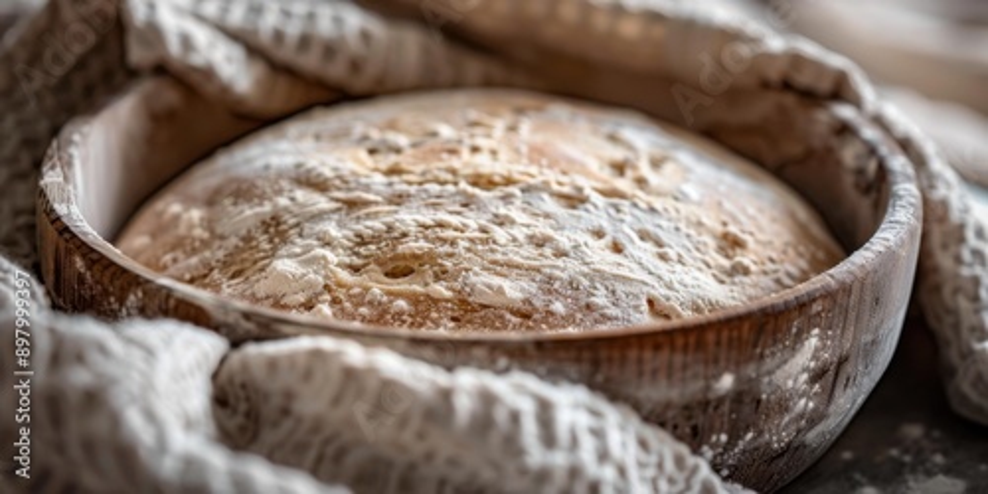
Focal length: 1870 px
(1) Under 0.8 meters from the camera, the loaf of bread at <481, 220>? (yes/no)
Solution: yes
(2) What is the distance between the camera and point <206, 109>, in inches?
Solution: Point <206, 109> sits about 25.4 inches away.
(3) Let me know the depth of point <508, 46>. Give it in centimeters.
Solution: 67.4 centimeters or so.
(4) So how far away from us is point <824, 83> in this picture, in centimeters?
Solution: Its depth is about 62.5 centimeters.
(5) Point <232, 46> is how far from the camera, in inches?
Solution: It's 25.1 inches away.
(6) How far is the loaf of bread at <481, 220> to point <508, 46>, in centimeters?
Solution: Roughly 15.3 centimeters.
